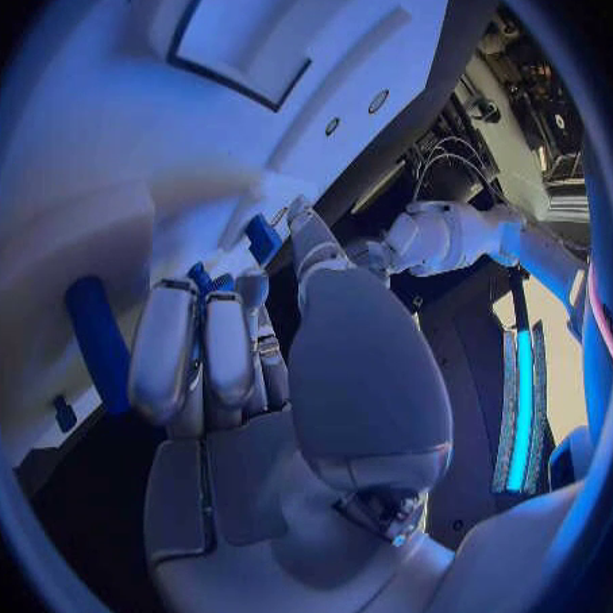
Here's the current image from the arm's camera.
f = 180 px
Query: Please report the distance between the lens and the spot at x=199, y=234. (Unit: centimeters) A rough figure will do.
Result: The depth is 10 cm.
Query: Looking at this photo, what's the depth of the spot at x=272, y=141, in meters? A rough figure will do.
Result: Its depth is about 0.08 m.
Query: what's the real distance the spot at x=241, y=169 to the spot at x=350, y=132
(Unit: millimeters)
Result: My estimate is 103 mm.
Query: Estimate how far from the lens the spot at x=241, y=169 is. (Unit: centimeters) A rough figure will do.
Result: That's 9 cm.
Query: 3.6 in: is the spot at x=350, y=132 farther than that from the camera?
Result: Yep.
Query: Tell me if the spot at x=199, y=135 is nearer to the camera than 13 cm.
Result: Yep.
